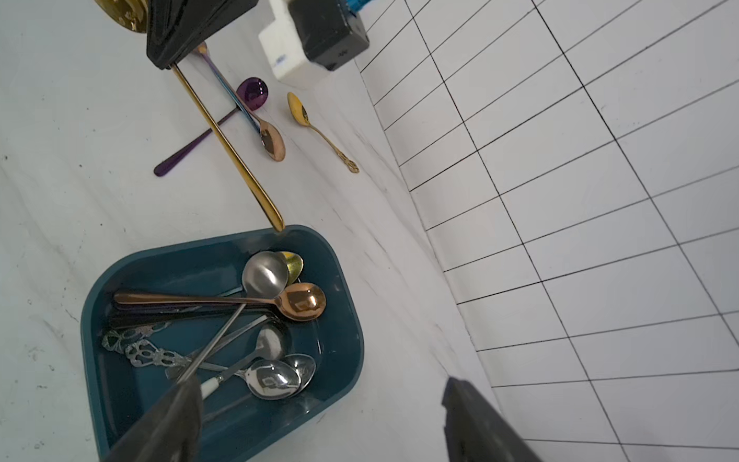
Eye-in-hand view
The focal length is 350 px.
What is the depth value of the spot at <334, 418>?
around 0.406 meters
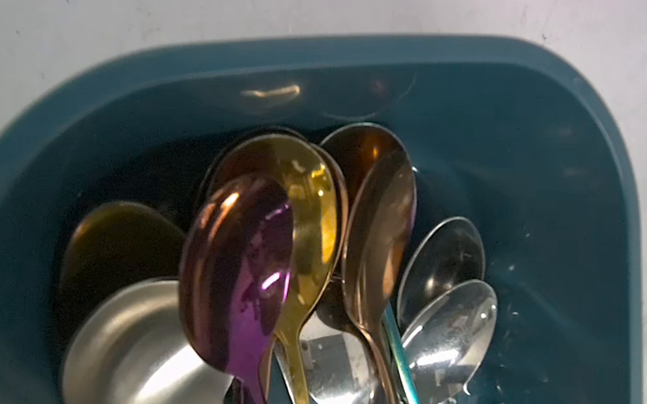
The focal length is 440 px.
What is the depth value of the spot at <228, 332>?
around 0.099 meters
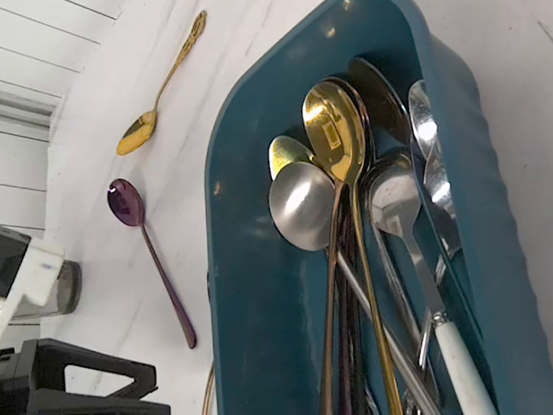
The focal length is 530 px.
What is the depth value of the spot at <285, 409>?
around 0.296 meters
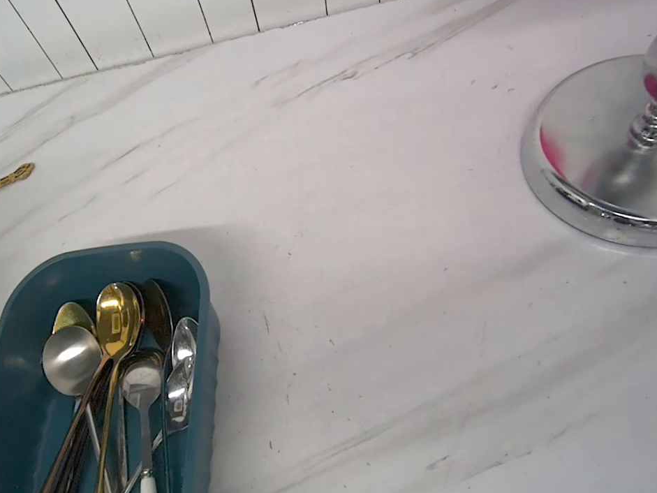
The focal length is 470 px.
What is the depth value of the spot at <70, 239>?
around 0.427 meters
